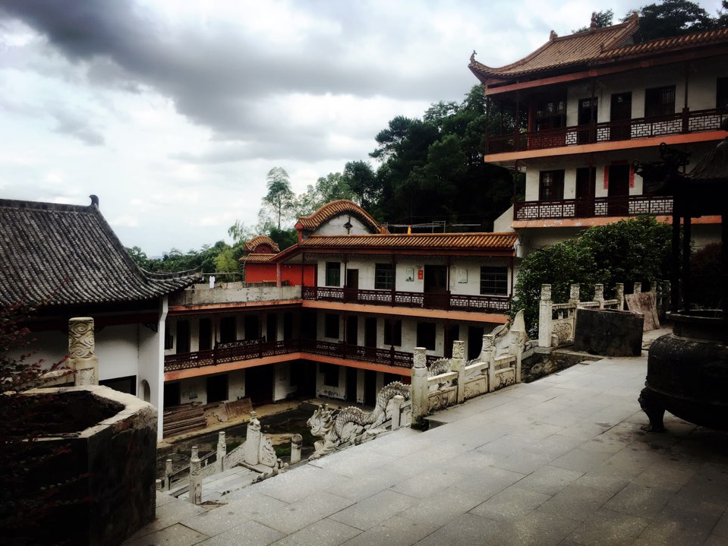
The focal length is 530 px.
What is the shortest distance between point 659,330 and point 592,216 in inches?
210

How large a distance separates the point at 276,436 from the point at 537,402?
44.2ft

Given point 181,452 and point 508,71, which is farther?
point 508,71

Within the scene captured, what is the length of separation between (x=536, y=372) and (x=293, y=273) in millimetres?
18635

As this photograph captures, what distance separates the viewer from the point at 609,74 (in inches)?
801

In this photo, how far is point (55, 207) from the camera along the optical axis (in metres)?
19.4

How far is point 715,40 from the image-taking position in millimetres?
18117

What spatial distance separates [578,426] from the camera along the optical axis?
302 inches

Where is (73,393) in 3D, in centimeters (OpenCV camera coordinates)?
(-271, 112, 492)

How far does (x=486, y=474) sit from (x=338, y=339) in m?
20.6

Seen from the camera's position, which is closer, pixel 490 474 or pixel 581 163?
pixel 490 474

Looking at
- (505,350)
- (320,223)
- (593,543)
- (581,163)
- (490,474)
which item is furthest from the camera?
(320,223)

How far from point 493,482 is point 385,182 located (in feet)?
123

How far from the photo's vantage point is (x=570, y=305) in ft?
46.6

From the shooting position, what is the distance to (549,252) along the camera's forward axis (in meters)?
16.3

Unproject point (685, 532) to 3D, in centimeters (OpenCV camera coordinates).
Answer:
(273, 220, 449)

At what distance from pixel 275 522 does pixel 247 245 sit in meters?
27.8

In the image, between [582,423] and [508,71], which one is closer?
[582,423]

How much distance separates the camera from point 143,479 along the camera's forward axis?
4351 mm

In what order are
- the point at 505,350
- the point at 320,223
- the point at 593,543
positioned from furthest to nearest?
the point at 320,223 → the point at 505,350 → the point at 593,543

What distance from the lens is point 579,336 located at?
43.5 feet

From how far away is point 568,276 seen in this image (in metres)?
16.0

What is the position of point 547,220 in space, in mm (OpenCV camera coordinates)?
(7359, -2099, 21161)
